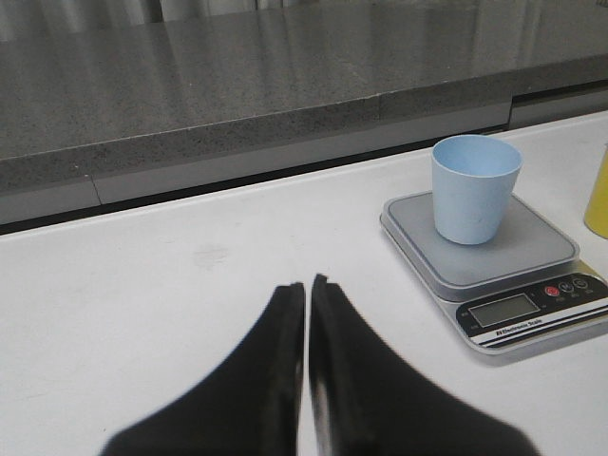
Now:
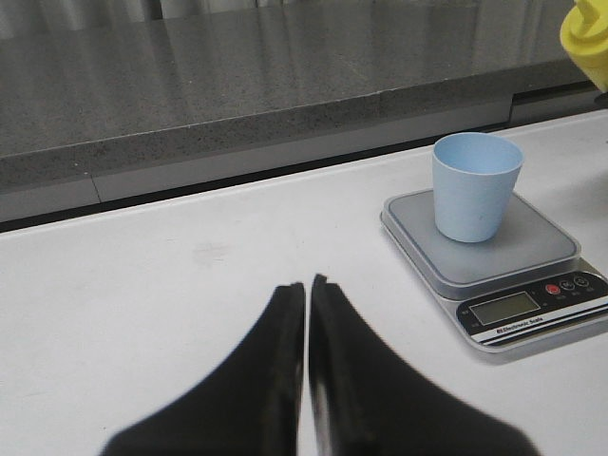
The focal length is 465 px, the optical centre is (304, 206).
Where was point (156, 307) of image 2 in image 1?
[156, 309]
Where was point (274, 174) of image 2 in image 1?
[274, 176]
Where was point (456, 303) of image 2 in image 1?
[455, 305]
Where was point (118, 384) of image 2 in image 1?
[118, 386]
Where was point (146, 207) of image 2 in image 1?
[147, 209]
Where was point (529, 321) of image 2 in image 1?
[528, 323]
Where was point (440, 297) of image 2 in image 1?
[439, 299]
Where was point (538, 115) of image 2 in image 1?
[537, 117]
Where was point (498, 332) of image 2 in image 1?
[497, 334]
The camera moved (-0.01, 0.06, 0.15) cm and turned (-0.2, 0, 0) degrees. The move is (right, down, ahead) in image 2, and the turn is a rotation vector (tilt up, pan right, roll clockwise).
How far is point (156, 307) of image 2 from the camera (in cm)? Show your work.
Match in image 1: (156, 309)
Lens distortion: small
Corrected for the turn = (156, 309) rotated by (0.2, 0, 0) degrees = (156, 307)
Shift in x = 156 - 156 = 0 px, too small to triangulate
Depth by eye: about 44.7 cm
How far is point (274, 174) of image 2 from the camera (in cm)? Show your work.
Match in image 1: (274, 176)
Lens distortion: small
Corrected for the turn = (274, 176) rotated by (0.2, 0, 0) degrees = (274, 174)
Shift in x = 274 - 274 = 0 px, too small to triangulate
Depth by eye: about 64.0 cm
